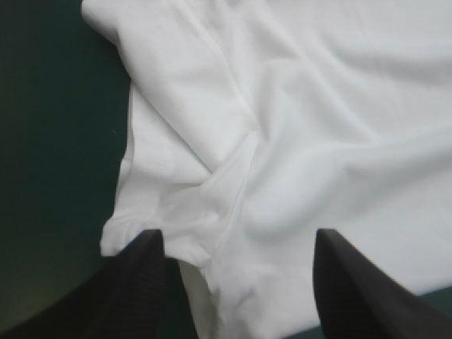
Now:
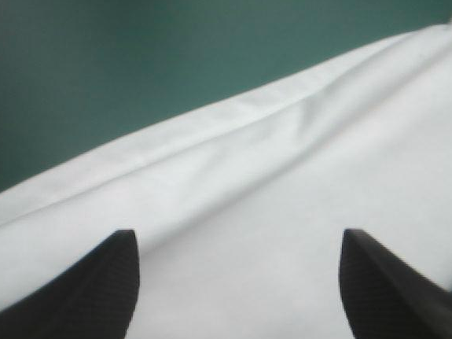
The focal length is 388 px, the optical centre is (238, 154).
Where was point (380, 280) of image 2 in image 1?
on the gripper
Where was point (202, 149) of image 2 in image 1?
out of view
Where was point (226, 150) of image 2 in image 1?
out of view
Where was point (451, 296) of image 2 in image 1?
on the gripper
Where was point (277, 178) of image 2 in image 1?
out of view
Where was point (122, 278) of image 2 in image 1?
on the gripper
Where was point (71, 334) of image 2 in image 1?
on the gripper
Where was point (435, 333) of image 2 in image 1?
on the gripper
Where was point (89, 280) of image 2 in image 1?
on the gripper
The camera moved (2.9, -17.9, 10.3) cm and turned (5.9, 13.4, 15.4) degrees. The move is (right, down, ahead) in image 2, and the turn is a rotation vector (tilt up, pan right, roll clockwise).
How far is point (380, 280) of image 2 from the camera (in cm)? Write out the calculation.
Same point in image 1: it moves with the camera, so can't triangulate
Estimated depth ≈ 9.1 cm
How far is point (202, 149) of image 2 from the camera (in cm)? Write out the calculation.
Same point in image 1: out of view, so can't triangulate
Estimated depth ≈ 22.7 cm
